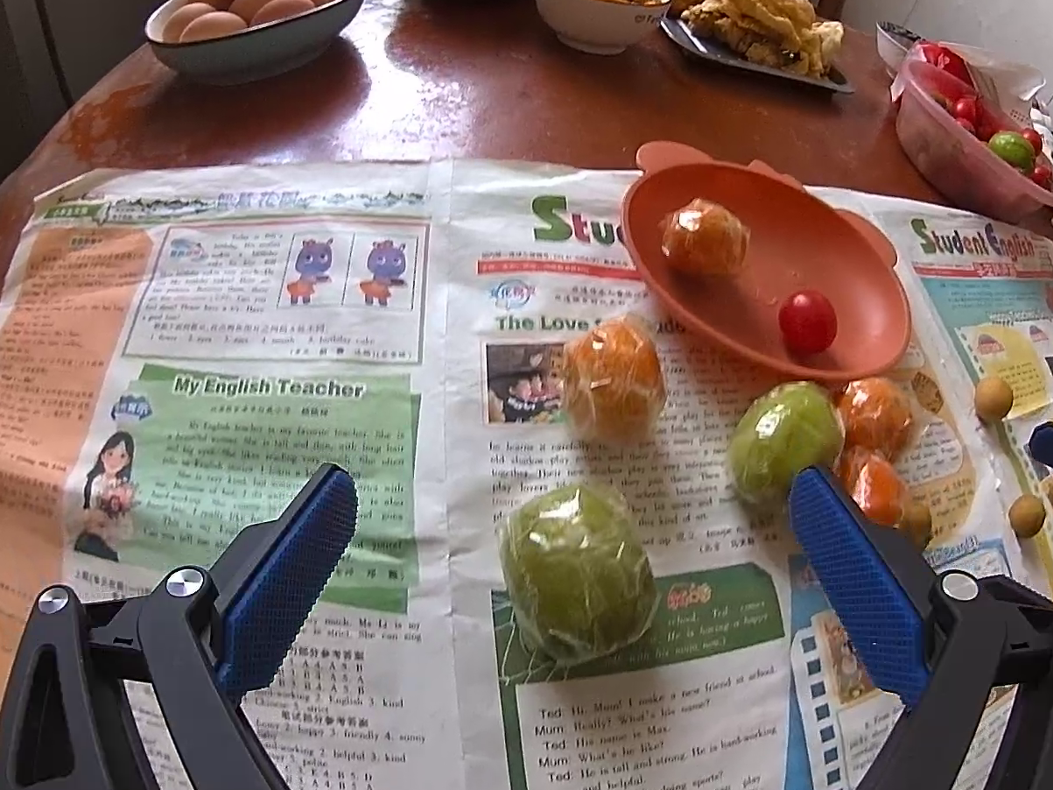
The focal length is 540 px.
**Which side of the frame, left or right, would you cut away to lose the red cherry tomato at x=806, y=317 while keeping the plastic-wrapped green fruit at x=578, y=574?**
right

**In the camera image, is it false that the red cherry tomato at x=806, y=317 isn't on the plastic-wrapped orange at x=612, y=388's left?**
no

